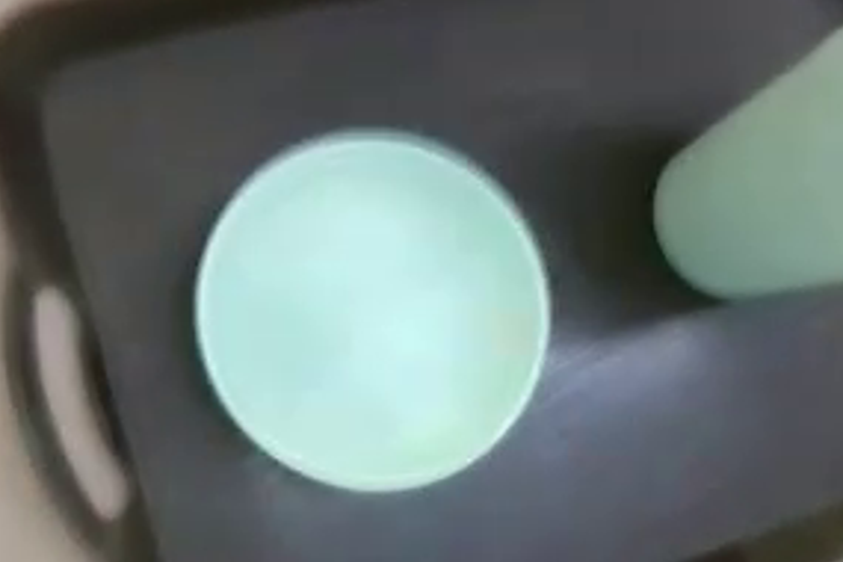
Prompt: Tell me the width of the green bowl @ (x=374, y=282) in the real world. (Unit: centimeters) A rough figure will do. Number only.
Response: 12

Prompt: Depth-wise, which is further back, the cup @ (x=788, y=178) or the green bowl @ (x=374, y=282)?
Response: green bowl

